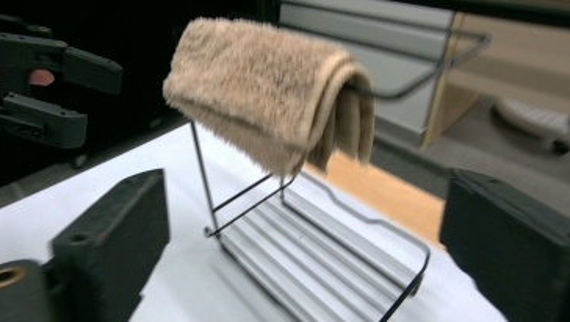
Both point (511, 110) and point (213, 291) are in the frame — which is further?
point (511, 110)

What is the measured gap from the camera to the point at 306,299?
1.173 feet

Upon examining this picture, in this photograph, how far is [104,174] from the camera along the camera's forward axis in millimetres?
527

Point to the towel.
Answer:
(271, 93)

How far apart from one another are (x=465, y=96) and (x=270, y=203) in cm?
151.3

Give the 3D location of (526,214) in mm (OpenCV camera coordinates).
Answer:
(50, 11, 72)

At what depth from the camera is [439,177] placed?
1.391 metres

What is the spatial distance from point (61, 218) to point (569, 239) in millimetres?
537

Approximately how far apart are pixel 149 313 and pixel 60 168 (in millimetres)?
1479

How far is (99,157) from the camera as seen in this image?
5.204 feet

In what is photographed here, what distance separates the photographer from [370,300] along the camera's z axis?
355mm

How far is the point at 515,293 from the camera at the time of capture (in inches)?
2.87

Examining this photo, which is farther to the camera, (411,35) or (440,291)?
(411,35)

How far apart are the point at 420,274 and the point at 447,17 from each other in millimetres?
1161

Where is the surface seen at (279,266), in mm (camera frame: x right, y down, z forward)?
(-7, 122, 390)

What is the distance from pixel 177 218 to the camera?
1.488 feet

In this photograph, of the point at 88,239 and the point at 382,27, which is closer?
the point at 88,239

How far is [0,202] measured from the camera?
4.462ft
